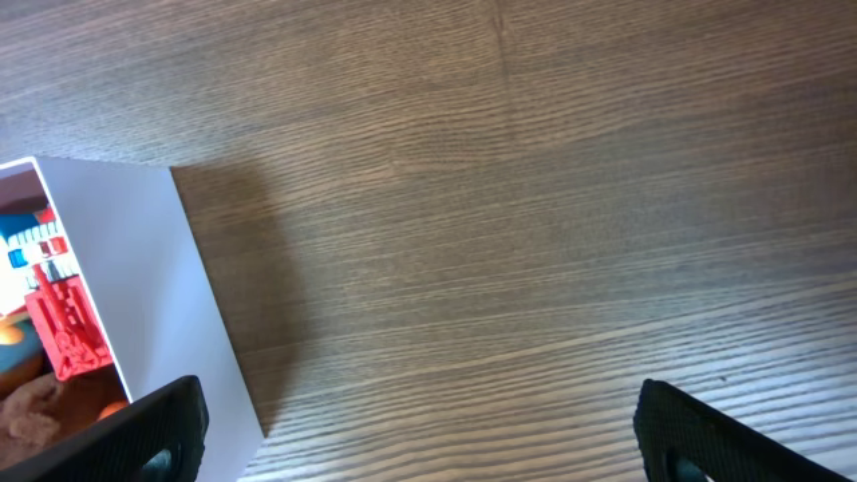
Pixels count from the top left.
Measure the sideways offset of the brown plush at pixel (48, 409) from the jaws. [cm] Round it.
Answer: Looks like 20 cm left.
Along the approach vector, what's the offset from the TCP to the brown plush at pixel (48, 409)? [cm] Round it.
Answer: It's 10 cm.
Quick one: in the hand's frame, is the brown plush at pixel (48, 409) up or down from the tool line, and how far? [cm] Round it.
Answer: Estimate: 11 cm down.
